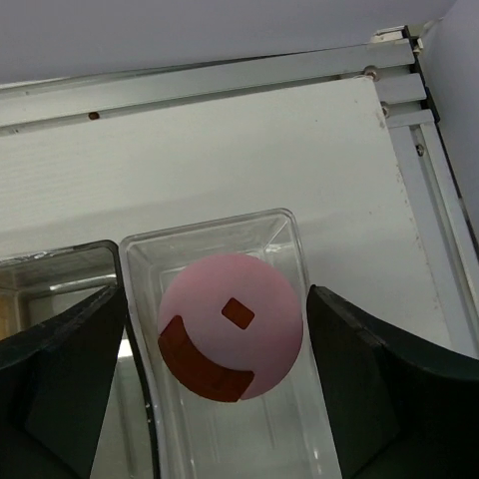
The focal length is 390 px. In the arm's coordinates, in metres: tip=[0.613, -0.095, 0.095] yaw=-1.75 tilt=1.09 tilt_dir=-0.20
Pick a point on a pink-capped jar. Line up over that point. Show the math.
Pink-capped jar: pixel (230, 323)
Going straight down, the gripper lands at: (214, 293)
Offset right in the image ≈ 0.005 m
Offset up in the image ≈ -0.012 m
Image right, in the arm's axes = (cos(yaw), sin(yaw)) = (cos(-1.75), sin(-1.75)) = (-0.178, -0.984)
Image up, in the arm's axes = (-sin(yaw), cos(yaw)) = (0.984, -0.178)
Move = offset right · image right + offset up · image up = 0.005 · (-0.178, -0.984) + (-0.012) · (0.984, -0.178) = (-0.013, -0.003) m
New position = tip + move = (0.613, -0.095) + (-0.013, -0.003) = (0.600, -0.098) m
Length of the move = √((-0.013)² + (-0.003)²) = 0.013 m
Lined up before moving (within 0.02 m)? 0.013 < 0.02, so yes
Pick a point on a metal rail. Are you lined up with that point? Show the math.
Metal rail: pixel (149, 90)
Going straight down, the gripper lands at: (214, 293)
Offset right in the image ≈ -0.044 m
Offset up in the image ≈ 0.152 m
Image right, in the arm's axes = (cos(yaw), sin(yaw)) = (cos(-1.75), sin(-1.75)) = (-0.178, -0.984)
Image up, in the arm's axes = (-sin(yaw), cos(yaw)) = (0.984, -0.178)
Move = offset right · image right + offset up · image up = -0.044 · (-0.178, -0.984) + 0.152 · (0.984, -0.178) = (0.157, 0.016) m
New position = tip + move = (0.613, -0.095) + (0.157, 0.016) = (0.770, -0.079) m
Length of the move = √(0.157² + 0.016²) = 0.158 m
Lined up (within 0.02 m)? 0.158 ≥ 0.02, so no
